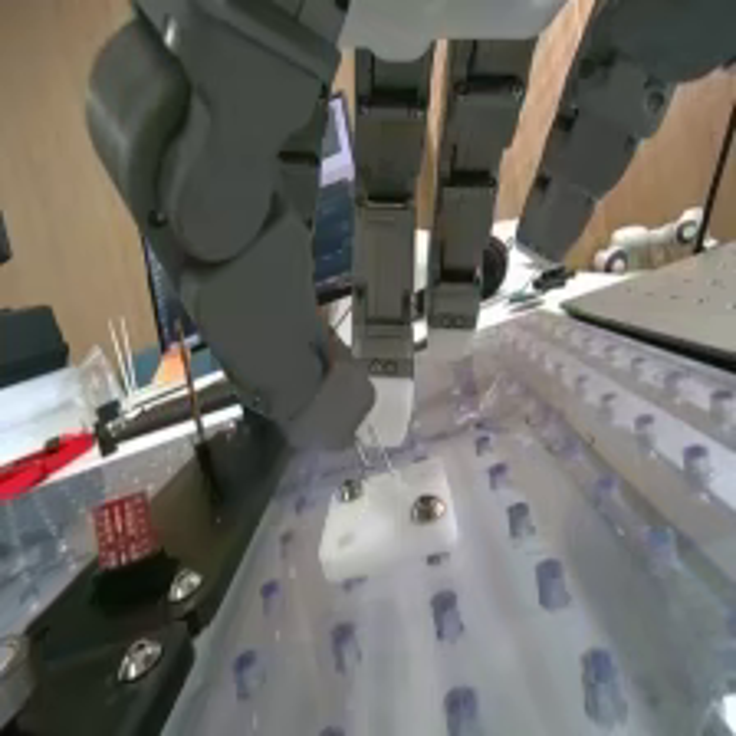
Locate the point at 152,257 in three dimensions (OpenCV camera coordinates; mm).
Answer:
(-514, -192, 1046)

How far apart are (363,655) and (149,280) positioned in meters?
1.105

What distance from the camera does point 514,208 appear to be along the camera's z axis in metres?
2.419

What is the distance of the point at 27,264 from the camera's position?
279.5 centimetres

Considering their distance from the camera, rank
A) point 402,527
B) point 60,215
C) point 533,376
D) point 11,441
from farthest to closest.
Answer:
point 60,215
point 11,441
point 533,376
point 402,527

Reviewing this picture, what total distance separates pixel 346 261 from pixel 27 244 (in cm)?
280.2

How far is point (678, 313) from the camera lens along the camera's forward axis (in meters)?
0.237

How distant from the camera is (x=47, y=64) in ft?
8.656

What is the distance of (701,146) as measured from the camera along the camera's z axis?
2518mm

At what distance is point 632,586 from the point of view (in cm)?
9.3

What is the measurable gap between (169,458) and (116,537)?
0.602 feet

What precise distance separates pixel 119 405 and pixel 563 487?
1.132m

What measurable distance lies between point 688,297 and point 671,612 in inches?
8.64

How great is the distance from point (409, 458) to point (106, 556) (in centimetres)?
10.7

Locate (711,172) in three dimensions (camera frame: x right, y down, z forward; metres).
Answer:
(1.928, -0.835, 2.542)

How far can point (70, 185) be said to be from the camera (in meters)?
2.727

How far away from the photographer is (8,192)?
8.997ft

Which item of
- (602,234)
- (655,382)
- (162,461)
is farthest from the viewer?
(602,234)

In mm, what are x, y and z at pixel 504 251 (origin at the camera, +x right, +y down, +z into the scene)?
(268, -178, 918)

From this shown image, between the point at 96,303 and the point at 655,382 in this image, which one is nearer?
the point at 655,382

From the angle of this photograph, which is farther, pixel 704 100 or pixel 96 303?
pixel 96 303

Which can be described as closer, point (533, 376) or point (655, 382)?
point (655, 382)

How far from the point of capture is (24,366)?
1147mm
